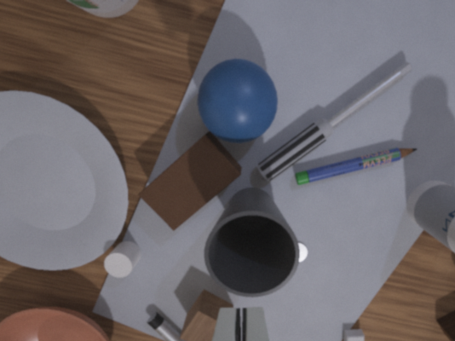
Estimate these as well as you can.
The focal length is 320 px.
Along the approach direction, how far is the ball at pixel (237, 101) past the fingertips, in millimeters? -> About 109 mm, forward only.
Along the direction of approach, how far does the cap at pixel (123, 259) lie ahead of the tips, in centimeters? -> Around 14.3 cm to go.
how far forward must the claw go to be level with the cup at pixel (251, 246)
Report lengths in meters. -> Estimated 0.137 m.
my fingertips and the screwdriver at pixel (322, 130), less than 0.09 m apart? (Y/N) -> N
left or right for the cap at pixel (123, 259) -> Left, as far as I can tell.
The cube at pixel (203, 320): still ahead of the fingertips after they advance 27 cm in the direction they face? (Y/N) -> N
